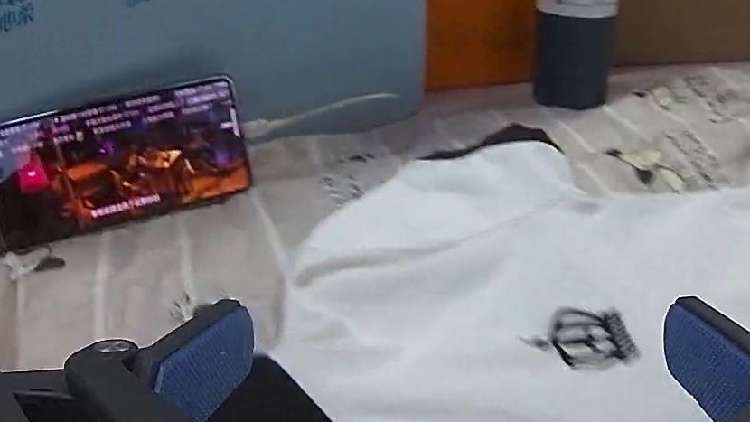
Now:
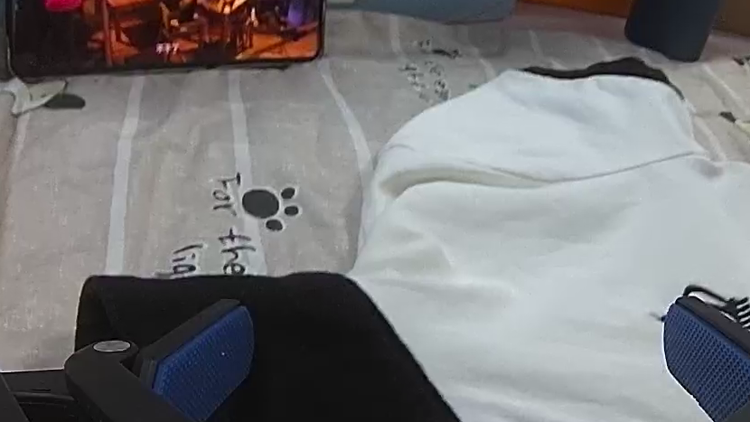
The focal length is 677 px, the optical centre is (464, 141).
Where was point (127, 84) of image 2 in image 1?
[97, 240]
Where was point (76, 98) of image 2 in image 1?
[58, 260]
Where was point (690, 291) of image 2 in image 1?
[562, 314]
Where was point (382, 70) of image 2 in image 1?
[304, 185]
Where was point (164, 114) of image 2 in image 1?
[128, 258]
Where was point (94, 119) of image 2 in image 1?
[74, 273]
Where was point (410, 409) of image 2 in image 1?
out of view
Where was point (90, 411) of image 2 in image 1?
on the gripper
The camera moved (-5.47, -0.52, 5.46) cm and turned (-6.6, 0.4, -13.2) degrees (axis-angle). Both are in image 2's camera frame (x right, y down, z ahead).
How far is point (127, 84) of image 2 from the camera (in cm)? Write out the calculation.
Match in image 1: (97, 240)
Lens distortion: too large to triangulate
Depth by eye ≈ 25.8 cm
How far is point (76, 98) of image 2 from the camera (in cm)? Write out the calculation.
Match in image 1: (58, 260)
Lens distortion: too large to triangulate
Depth by eye ≈ 23.3 cm
